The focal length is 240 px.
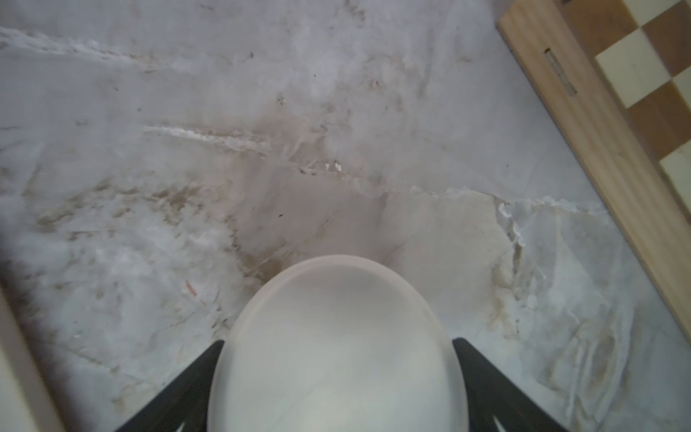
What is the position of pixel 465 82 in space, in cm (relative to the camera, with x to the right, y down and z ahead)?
(7.0, -6.9, 13.5)

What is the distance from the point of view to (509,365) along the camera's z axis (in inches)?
5.03

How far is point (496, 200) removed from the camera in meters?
0.132

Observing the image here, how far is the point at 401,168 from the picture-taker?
13.2cm

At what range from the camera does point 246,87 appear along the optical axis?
0.132 m

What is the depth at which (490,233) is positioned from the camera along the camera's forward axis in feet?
0.430

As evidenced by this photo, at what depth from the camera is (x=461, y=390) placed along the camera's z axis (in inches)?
2.95

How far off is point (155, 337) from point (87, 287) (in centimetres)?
4.3

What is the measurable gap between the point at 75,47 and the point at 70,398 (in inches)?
6.74

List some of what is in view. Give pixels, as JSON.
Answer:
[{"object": "white round lid", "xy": [337, 377]}]

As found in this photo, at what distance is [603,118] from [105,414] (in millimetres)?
278

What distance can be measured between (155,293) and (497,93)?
8.29 inches

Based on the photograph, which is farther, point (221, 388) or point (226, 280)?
point (226, 280)

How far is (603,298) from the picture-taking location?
0.131 metres

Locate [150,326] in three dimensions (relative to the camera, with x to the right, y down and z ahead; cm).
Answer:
(-9.8, 5.4, 12.5)

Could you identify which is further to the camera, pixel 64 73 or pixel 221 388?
pixel 64 73

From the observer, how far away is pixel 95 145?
12.8cm
